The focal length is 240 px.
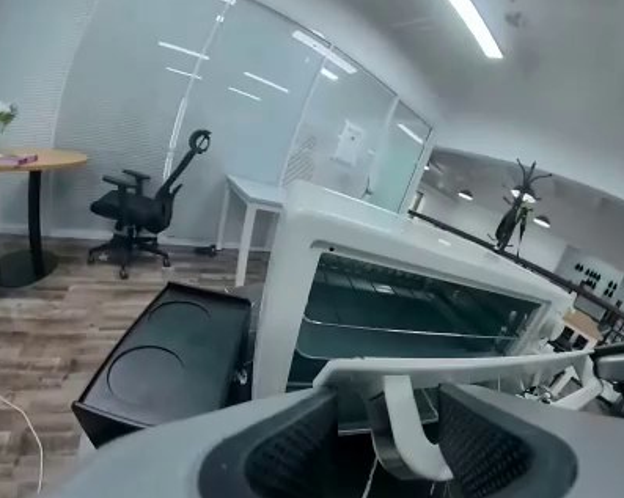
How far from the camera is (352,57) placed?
232.8 centimetres

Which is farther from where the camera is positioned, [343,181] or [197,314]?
[343,181]

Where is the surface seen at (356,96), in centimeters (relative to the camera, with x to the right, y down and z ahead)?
(42.2, -182.0, 257.5)

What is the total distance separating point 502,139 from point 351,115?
6.735 ft

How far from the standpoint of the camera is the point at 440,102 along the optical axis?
10.059ft

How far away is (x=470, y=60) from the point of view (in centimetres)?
242.8

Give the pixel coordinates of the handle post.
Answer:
(404, 420)

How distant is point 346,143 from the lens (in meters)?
2.81

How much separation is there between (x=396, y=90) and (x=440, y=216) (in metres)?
2.48

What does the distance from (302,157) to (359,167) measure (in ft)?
2.66

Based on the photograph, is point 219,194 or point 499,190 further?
point 499,190

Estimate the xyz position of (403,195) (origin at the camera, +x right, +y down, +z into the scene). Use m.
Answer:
(1.438, -0.903, 3.630)

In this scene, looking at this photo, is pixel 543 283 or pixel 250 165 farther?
pixel 250 165

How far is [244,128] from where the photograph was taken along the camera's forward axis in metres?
2.25

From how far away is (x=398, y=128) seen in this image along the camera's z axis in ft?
9.91

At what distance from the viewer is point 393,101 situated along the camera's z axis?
109.72 inches

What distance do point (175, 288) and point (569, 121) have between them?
3.80 meters

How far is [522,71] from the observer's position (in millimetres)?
2029
